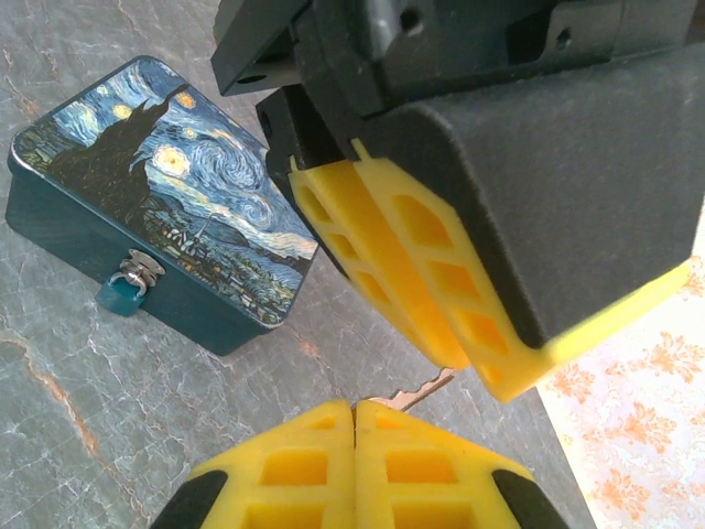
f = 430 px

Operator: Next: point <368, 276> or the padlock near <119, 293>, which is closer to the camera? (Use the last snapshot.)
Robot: Point <368, 276> is the nearer one.
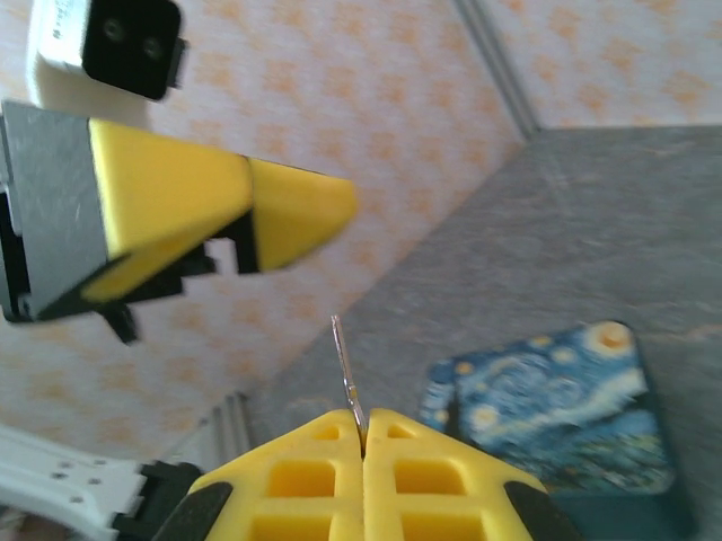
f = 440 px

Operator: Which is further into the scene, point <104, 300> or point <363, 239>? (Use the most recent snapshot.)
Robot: Point <363, 239>, I'd say.
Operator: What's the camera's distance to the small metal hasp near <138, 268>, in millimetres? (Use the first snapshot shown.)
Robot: I'd say 252 mm.
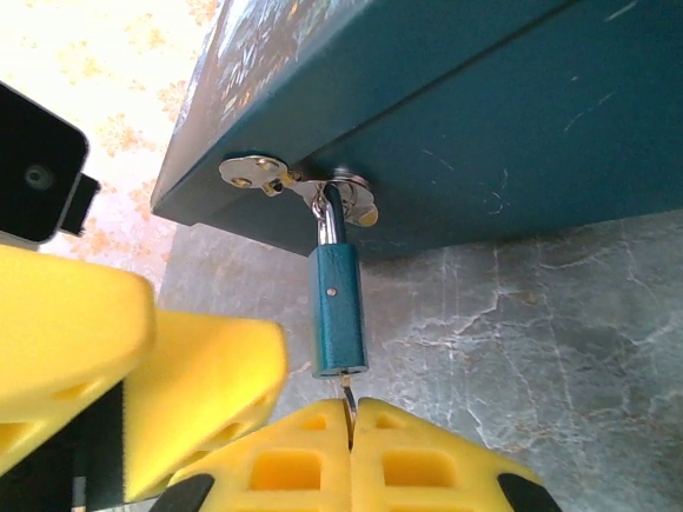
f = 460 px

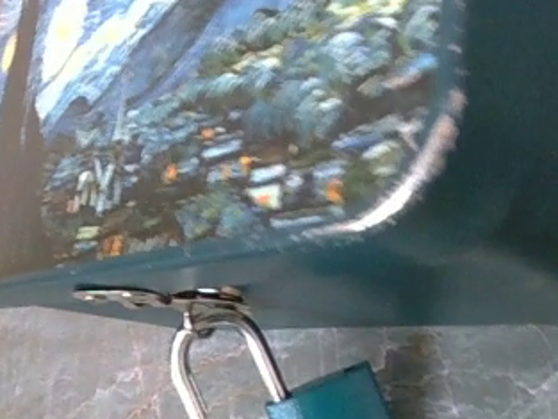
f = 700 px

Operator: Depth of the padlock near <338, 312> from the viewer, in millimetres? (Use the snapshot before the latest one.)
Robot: Estimated at 89 mm.
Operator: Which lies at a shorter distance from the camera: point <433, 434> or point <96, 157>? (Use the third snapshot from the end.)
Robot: Point <433, 434> is the nearer one.
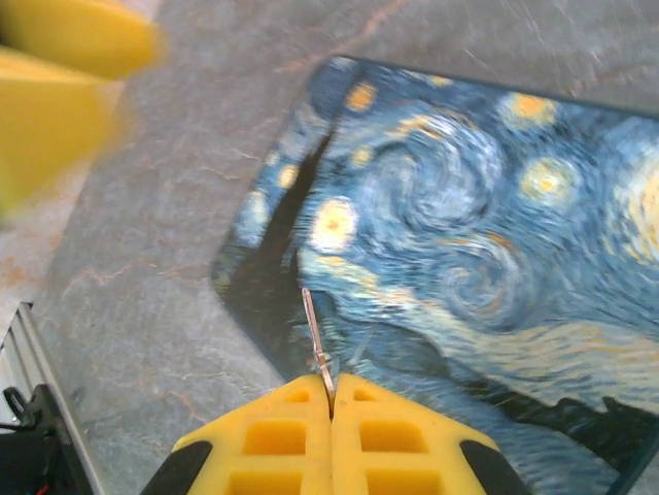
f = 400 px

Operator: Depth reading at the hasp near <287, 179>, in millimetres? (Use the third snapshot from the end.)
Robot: About 106 mm.
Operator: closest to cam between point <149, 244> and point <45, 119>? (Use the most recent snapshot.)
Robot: point <45, 119>
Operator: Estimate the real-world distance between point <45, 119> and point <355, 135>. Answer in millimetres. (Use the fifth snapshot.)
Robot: Approximately 105 mm.
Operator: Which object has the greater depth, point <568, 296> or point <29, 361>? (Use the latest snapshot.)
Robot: Point <29, 361>, I'd say.
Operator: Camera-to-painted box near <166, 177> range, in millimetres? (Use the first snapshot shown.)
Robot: The painted box near <166, 177> sits about 261 mm away.
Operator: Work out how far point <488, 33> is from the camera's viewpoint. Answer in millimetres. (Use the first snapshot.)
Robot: Approximately 58 mm.
